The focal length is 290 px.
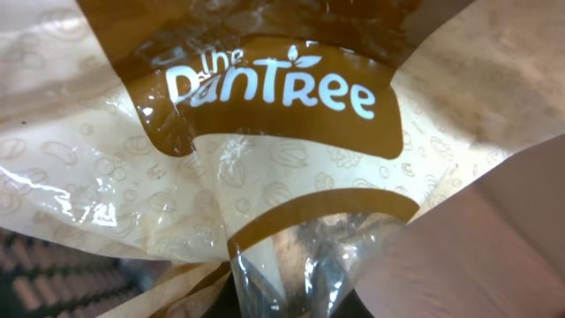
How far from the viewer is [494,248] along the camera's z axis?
571mm

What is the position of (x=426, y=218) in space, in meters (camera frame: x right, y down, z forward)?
(0.282, 0.116, 0.563)

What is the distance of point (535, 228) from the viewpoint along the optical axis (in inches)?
22.94

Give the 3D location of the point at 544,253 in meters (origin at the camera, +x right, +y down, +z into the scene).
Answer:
(0.542, 0.194, 0.592)

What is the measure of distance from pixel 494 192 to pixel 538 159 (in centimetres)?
11.9

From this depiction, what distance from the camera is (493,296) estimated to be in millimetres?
532

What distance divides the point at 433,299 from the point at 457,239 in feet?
0.43

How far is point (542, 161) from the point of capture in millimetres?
513

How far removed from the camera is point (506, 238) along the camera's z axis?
1.920ft

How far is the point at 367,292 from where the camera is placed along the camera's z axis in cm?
48.6

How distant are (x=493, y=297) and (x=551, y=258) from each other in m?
0.18

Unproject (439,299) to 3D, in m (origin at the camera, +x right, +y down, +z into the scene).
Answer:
(0.277, 0.248, 0.508)

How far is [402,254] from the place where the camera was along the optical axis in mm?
524

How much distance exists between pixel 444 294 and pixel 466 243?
0.12 m

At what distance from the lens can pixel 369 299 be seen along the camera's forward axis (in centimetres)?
48.2

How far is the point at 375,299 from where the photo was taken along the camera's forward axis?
48.5 cm
